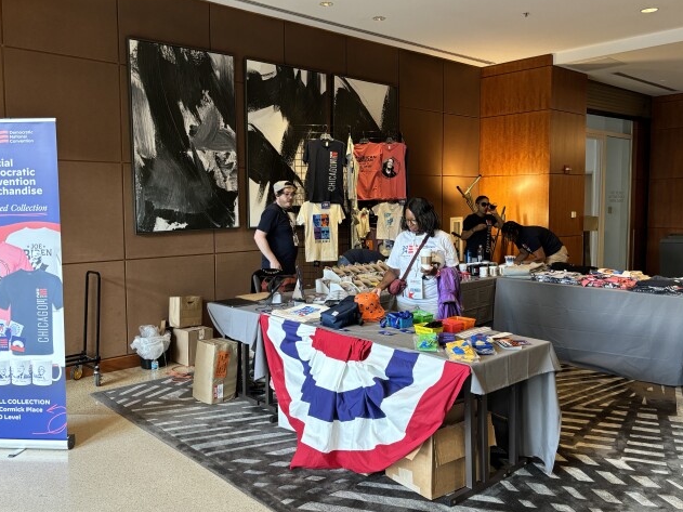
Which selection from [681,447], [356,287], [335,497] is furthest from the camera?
[356,287]

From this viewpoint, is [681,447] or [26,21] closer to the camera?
[681,447]

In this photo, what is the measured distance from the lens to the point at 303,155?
6.78m

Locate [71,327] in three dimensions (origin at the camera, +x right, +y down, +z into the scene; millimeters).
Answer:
(-2345, 620, 5371)

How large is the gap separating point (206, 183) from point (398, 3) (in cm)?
262

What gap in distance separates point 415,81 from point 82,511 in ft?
21.4

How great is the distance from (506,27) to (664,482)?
5231mm

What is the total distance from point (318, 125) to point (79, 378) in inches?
143

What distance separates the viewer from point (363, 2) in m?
6.00

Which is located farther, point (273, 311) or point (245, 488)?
point (273, 311)

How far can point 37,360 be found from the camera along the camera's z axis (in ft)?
12.7

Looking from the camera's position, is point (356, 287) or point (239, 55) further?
point (239, 55)

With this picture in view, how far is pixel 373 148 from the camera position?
727 centimetres

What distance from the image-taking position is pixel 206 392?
4.69m

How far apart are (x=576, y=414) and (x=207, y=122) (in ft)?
13.8

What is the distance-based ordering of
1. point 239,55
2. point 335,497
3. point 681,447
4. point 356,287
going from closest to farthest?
point 335,497 → point 681,447 → point 356,287 → point 239,55

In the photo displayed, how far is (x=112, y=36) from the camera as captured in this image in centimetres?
544

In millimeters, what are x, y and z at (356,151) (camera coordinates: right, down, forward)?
(180, -1245, 7219)

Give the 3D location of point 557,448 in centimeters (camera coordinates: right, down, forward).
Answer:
(131, 116, 370)

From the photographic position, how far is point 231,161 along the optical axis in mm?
6231

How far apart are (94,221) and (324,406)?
10.1ft

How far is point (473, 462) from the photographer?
10.6 ft

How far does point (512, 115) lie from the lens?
28.4 ft
